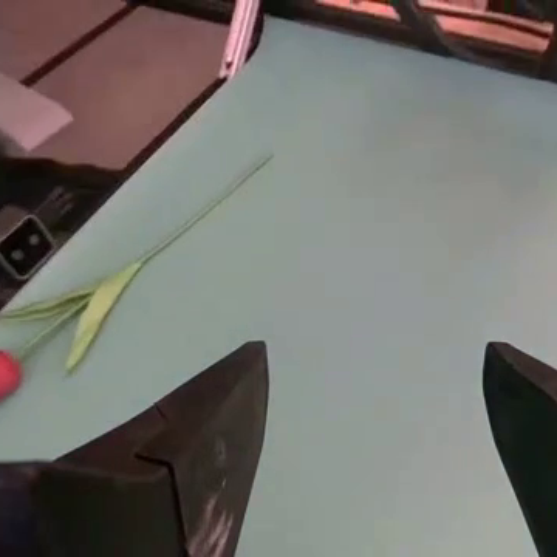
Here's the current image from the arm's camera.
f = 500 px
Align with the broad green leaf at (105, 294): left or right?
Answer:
Left.
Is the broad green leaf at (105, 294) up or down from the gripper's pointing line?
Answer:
Down.
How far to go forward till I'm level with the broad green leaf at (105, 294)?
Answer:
11.2 inches.
